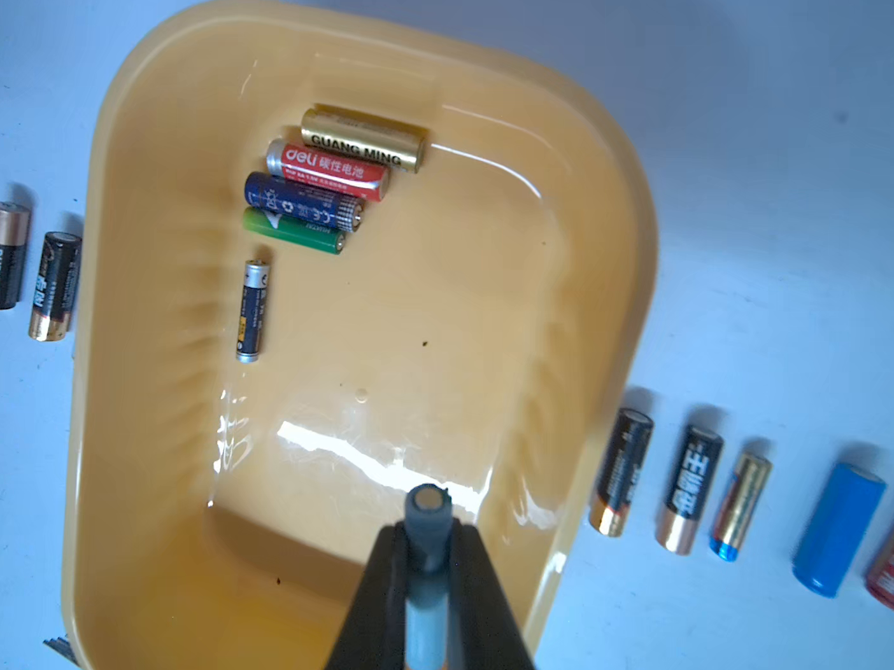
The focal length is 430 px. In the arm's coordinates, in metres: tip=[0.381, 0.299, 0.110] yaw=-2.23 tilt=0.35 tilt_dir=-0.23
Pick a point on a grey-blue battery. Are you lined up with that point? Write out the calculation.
Grey-blue battery: pixel (430, 505)
Where the gripper would land: (422, 548)
Offset right in the image ≈ 0.002 m
Offset up in the image ≈ 0.013 m
Image right, in the arm's axes = (cos(yaw), sin(yaw)) = (cos(-2.23), sin(-2.23)) = (-0.612, -0.790)
Image up, in the arm's axes = (-sin(yaw), cos(yaw)) = (0.790, -0.612)
Move = offset right × image right + offset up × image up = 0.002 × (-0.612, -0.790) + 0.013 × (0.790, -0.612) = (0.009, -0.010) m
New position = tip + move = (0.381, 0.299) + (0.009, -0.010) = (0.390, 0.289) m
Length of the move = √(0.009² + (-0.010)²) = 0.013 m
Lined up (within 0.02 m)? 0.013 < 0.02, so yes
